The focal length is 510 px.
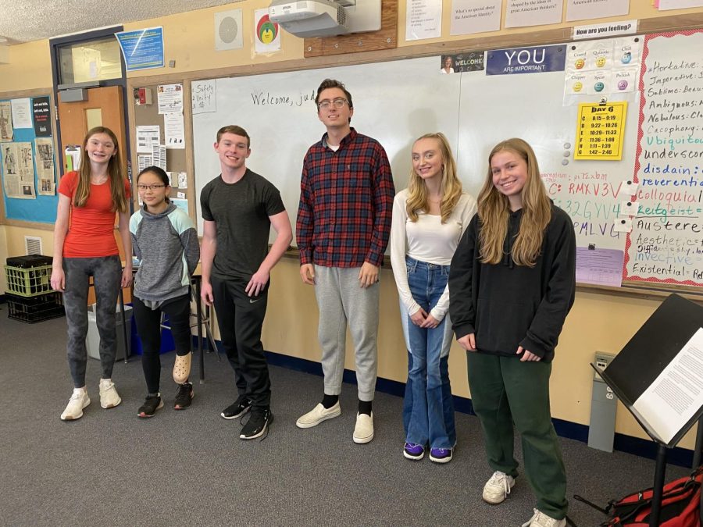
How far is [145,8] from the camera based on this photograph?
135 inches

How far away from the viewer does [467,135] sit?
2.56 meters

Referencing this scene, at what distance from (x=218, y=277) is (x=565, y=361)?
1.75 metres

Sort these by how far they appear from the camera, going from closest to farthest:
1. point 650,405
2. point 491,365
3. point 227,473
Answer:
point 650,405, point 491,365, point 227,473

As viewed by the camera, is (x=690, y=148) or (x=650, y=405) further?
(x=690, y=148)

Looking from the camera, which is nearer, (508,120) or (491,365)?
(491,365)

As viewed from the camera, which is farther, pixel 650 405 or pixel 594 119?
pixel 594 119

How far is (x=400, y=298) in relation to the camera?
2.23 metres

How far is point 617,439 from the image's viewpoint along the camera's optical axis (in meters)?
2.42

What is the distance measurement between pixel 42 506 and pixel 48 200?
11.5ft

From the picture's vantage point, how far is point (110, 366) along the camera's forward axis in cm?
282

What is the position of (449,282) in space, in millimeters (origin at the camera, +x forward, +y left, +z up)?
(1908, -368, -70)

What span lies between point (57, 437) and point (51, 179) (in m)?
2.98

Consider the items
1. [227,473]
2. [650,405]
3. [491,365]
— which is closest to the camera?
[650,405]

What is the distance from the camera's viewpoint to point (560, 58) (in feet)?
7.54

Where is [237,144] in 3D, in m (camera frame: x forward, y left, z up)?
(2.35, 0.53, 0.55)

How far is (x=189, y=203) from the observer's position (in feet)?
11.9

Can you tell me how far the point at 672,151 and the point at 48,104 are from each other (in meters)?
4.75

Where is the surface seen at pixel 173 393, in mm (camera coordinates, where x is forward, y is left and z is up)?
(3008, 1057, -768)

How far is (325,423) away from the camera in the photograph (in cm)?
265

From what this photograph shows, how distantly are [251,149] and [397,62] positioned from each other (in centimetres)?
111

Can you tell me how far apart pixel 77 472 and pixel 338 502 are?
3.76ft

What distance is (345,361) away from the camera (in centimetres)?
321
